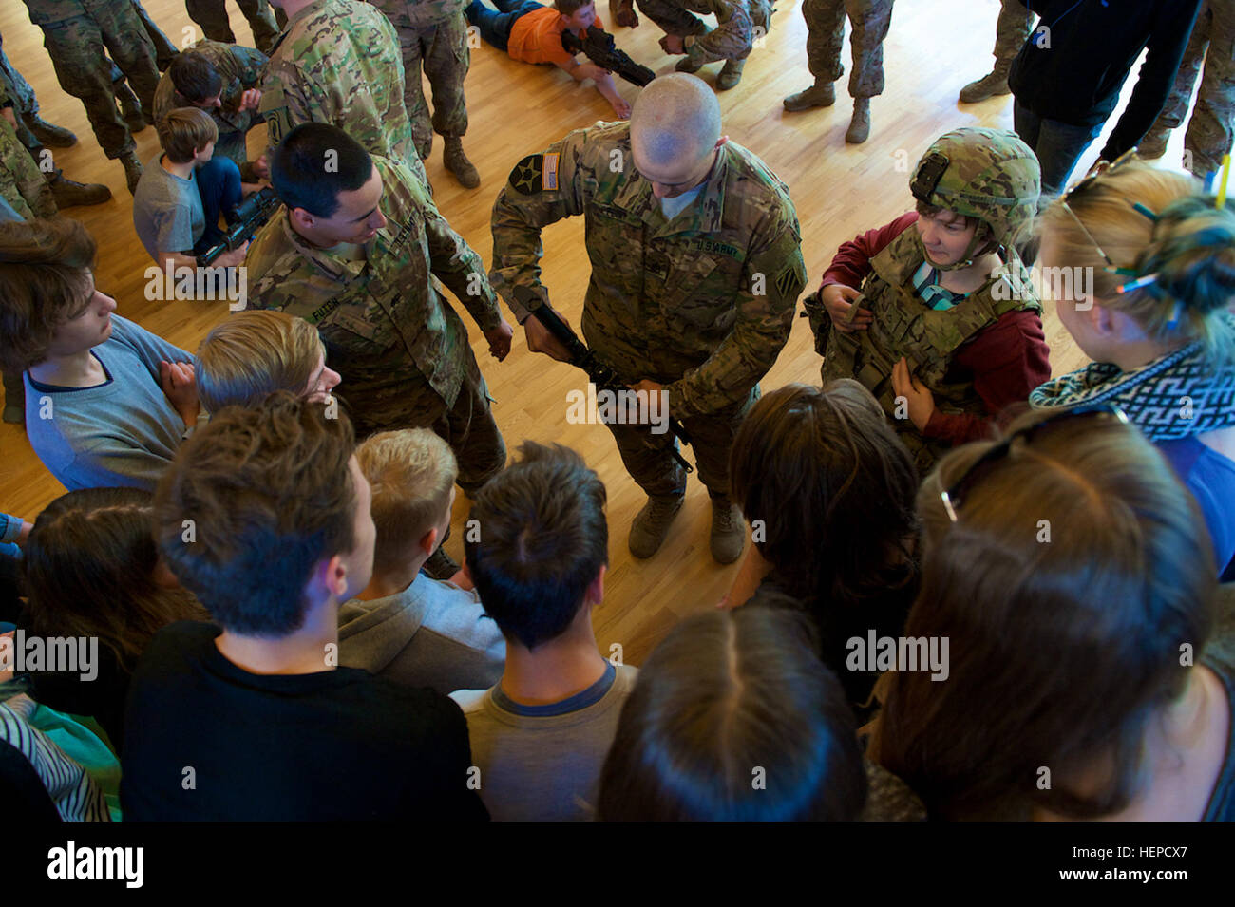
From the image, the width of the child with dark hair @ (276, 643) is estimated at 0.4 m.
The physical width of the camouflage pattern helmet comes out to 0.2 m.
Checking the child with dark hair @ (276, 643) against the black rifle @ (589, 361), the farther from the camera turns out to be the black rifle.
